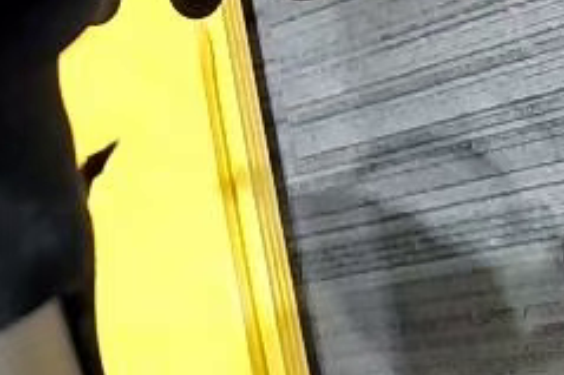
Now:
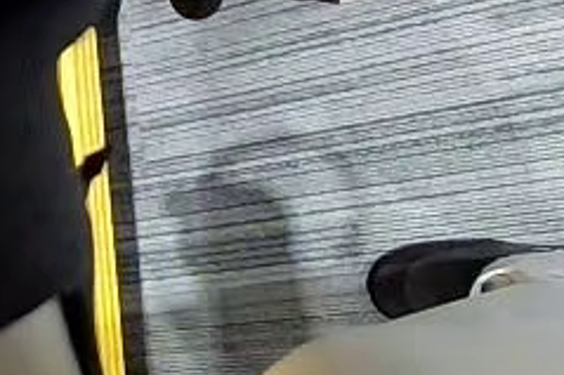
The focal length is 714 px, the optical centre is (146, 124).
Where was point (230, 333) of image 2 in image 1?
[409, 333]
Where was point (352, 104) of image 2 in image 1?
[528, 75]
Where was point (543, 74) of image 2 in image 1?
out of view
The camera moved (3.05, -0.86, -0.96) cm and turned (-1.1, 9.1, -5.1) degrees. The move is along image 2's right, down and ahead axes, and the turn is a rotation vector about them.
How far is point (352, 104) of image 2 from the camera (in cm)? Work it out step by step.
In image 1: (528, 75)
Lens distortion: small
With the camera's turn undone = (528, 75) rotated by (1.1, -9.1, 5.1) degrees = (396, 92)
Parallax in x = 396 - 352 = 44 px
Pixels from centre = 396 - 146 = 250 px
Depth = (focal length * move right - pixels from centre * move ahead) / parallax = (714 * 3.05 - 250 * (-0.96)) / 44 = (2177.7 - (-240)) / 44 = 2417.7 / 44 = 54.9 cm
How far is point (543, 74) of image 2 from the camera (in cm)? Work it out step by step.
In image 1: out of view, so can't triangulate
Estimated depth ≈ 51.8 cm
